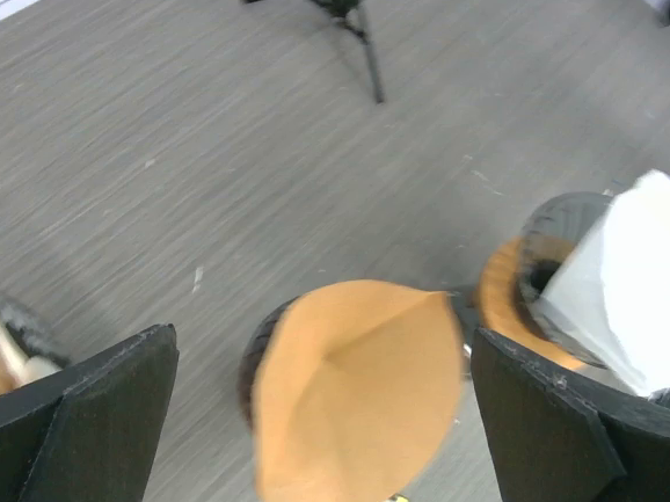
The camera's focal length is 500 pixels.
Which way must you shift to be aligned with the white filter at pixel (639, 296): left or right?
Right.
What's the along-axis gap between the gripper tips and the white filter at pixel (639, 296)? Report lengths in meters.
0.078 m.
